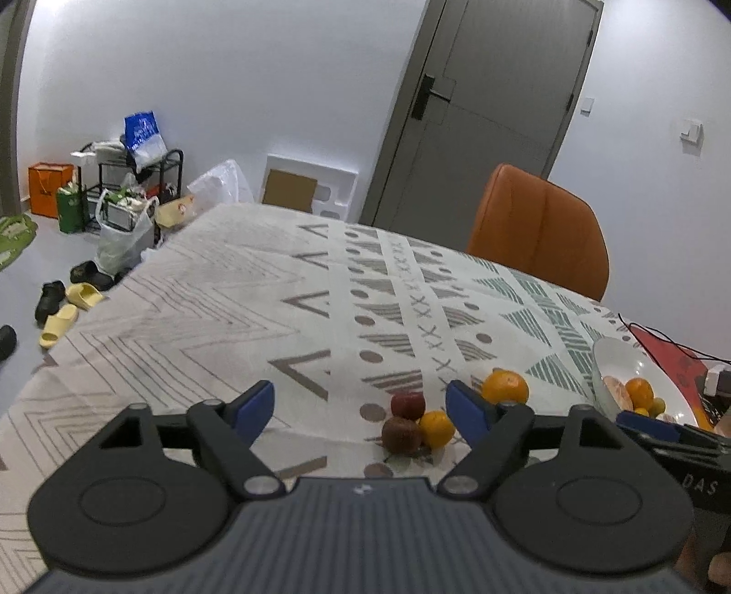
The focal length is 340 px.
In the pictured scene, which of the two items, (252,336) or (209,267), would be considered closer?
(252,336)

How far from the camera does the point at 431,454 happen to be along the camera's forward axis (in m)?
0.202

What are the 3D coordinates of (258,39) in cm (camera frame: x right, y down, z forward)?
(-47.6, -122.9, 115.6)

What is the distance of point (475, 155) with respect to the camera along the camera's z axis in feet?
4.873

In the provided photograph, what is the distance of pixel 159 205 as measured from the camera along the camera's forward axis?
1367 mm

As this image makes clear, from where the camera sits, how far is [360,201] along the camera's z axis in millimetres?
1626

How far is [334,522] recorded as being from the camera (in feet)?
0.163

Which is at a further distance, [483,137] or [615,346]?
[483,137]

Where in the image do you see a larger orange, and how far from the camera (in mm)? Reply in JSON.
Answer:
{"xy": [505, 387], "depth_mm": 233}

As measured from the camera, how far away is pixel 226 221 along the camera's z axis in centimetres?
38.6

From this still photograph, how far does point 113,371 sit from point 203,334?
0.073 metres

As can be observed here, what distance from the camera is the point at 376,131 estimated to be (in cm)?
143.8

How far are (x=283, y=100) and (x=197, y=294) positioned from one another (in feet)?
4.763

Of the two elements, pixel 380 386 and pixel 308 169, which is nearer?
pixel 380 386

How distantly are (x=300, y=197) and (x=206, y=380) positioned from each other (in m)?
1.489

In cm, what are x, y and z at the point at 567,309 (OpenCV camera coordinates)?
(31.0, 0.6, 44.8)

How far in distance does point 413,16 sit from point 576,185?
1088mm

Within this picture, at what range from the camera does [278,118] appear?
4.562 feet
